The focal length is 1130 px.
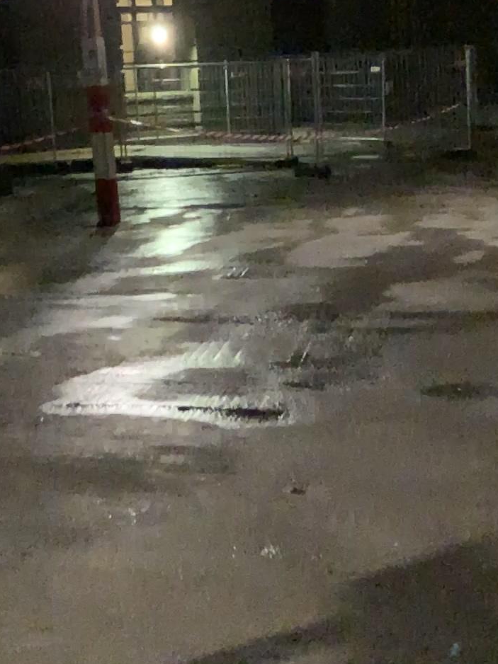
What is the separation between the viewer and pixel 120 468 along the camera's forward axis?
3.94 m

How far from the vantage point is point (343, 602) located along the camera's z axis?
2810mm

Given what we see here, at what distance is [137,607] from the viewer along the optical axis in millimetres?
2851

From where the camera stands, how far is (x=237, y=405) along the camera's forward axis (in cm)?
470

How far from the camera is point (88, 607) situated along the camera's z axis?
2.87 m

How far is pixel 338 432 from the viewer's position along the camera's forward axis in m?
4.27
